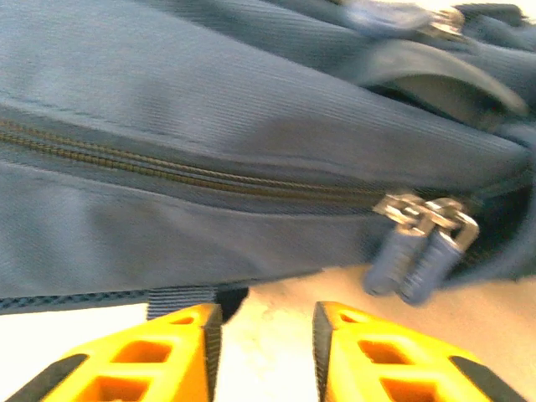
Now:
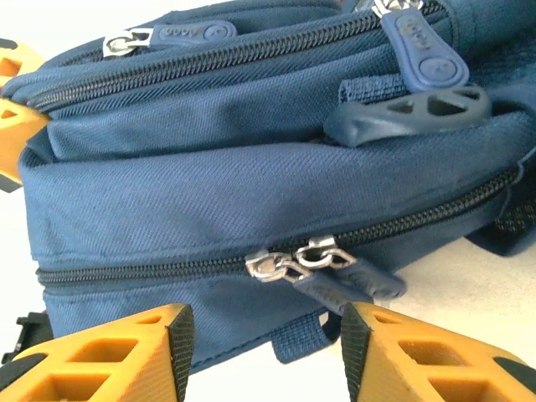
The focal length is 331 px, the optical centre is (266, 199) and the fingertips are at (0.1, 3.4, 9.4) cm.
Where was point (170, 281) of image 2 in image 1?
[67, 170]
